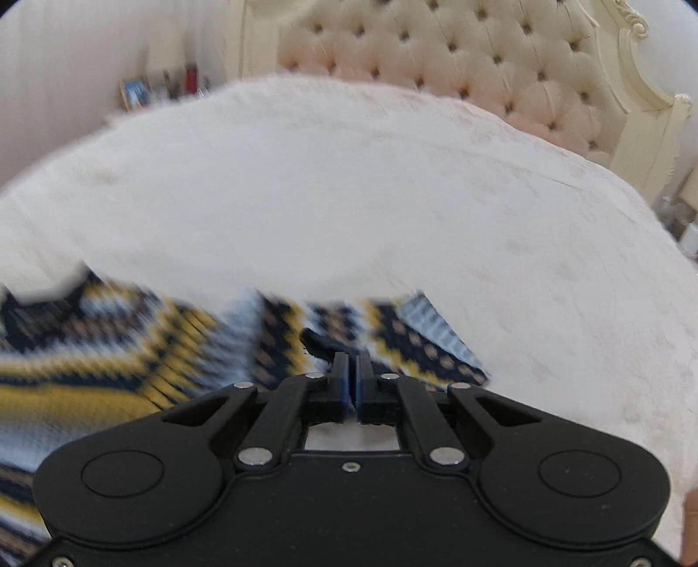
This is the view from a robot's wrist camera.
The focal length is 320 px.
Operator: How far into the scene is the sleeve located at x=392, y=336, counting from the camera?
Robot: 29 cm
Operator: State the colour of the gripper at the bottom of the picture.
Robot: Black.
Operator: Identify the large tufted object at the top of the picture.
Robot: A bed headboard.
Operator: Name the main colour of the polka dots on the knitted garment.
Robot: It has stripes and zigzags, not polka dots.
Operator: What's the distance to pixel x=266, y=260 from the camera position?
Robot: 34 cm
